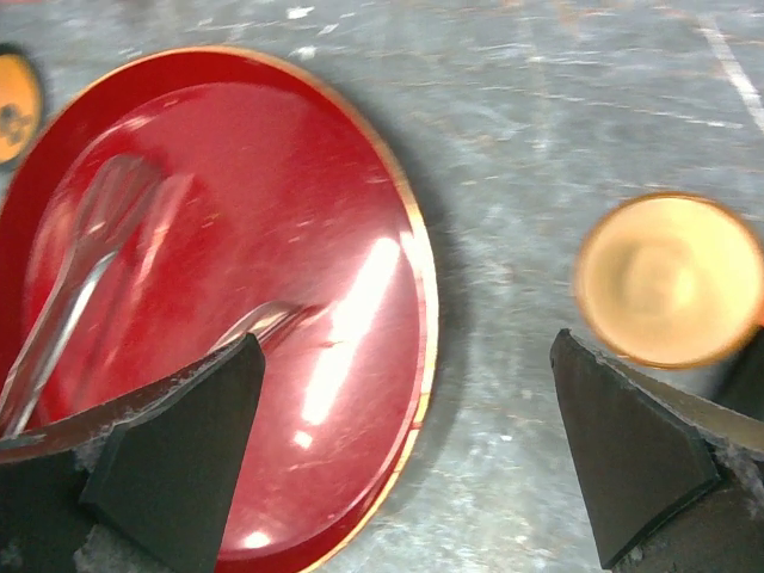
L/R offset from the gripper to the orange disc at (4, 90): 29 centimeters left
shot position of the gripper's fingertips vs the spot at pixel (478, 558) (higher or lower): higher
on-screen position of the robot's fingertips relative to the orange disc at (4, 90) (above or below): below
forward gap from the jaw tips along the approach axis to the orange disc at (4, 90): 25 centimeters
